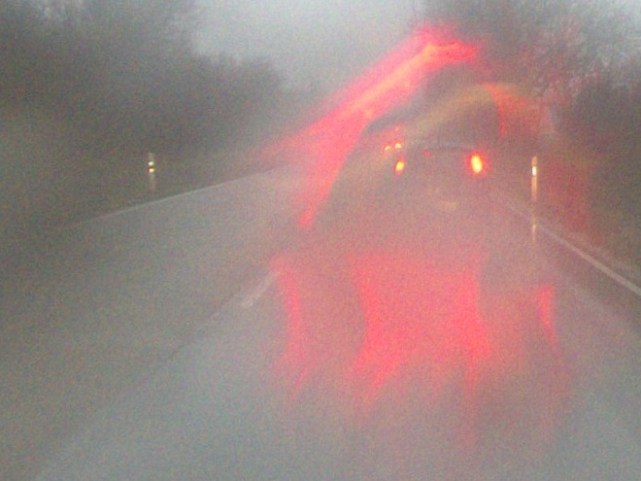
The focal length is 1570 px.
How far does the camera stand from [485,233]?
74.1 ft

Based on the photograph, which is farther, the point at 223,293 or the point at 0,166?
the point at 0,166

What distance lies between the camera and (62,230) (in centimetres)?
2464

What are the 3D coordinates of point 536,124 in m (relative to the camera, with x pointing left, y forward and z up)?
(-5.27, 37.86, 2.67)

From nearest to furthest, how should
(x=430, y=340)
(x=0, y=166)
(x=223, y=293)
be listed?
(x=223, y=293) < (x=430, y=340) < (x=0, y=166)

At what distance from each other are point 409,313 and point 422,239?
3.38 ft

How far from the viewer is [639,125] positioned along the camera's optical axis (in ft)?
120

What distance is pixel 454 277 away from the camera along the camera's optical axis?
22.7 meters

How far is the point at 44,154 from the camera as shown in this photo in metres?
41.5

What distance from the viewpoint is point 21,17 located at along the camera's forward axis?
41956mm

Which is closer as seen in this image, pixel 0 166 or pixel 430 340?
pixel 430 340

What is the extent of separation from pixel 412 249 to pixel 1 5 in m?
20.0

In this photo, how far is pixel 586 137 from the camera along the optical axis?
155ft

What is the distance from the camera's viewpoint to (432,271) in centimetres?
2268

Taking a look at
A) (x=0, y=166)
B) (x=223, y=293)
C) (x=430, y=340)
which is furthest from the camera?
(x=0, y=166)

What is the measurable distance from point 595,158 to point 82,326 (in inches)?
1410

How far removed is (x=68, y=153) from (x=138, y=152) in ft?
24.0

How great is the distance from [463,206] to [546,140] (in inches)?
628

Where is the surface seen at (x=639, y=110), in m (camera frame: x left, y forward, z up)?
(-7.52, 36.40, 2.92)

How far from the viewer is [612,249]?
21.6 meters

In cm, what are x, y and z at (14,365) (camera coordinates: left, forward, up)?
(198, 1045, -77)

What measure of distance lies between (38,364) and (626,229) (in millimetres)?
15242
